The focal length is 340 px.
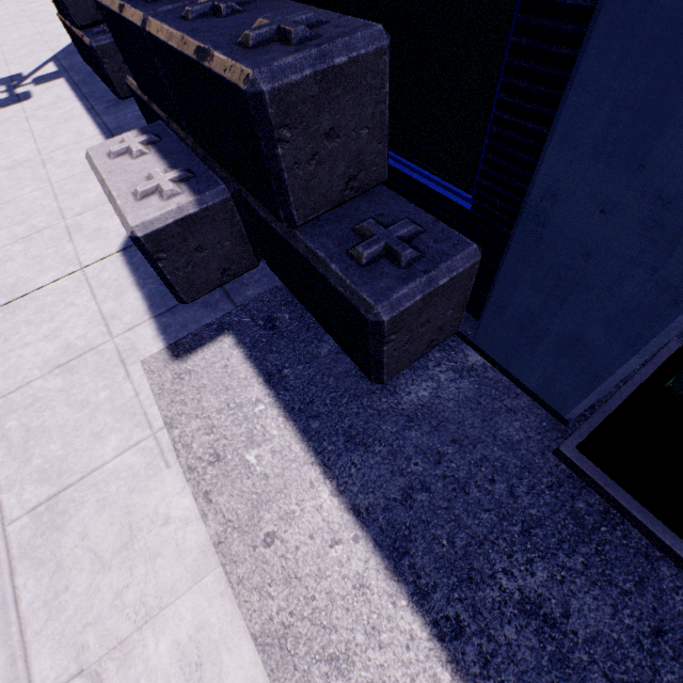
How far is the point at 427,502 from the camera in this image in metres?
2.47

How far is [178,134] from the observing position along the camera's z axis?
3887 mm

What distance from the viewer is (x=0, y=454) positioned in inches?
120

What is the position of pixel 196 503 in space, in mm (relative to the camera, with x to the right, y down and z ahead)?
(-1140, 1275, 2693)

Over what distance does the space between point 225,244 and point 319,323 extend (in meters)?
1.25

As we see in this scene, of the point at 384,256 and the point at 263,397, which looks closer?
the point at 384,256

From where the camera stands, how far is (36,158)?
603 cm

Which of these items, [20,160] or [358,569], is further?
[20,160]

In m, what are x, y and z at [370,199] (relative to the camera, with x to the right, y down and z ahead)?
(0.23, -1.14, 2.73)

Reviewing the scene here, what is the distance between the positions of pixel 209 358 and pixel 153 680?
2.33m

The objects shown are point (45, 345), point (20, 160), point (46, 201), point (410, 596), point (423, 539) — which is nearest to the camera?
point (410, 596)

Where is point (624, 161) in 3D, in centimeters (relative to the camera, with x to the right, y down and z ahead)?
(121, -77, 146)

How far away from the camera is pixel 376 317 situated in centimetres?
212

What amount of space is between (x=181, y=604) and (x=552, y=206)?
3.41 m

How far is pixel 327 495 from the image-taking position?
256 centimetres

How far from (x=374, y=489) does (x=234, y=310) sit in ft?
7.66

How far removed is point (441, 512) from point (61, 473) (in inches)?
124

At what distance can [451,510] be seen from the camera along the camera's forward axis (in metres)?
2.42

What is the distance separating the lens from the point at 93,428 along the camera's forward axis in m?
3.12

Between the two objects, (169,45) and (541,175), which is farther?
(169,45)

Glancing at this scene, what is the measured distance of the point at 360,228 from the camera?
250 centimetres

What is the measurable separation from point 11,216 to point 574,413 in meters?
7.42

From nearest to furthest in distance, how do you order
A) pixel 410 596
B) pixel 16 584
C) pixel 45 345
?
pixel 410 596, pixel 16 584, pixel 45 345
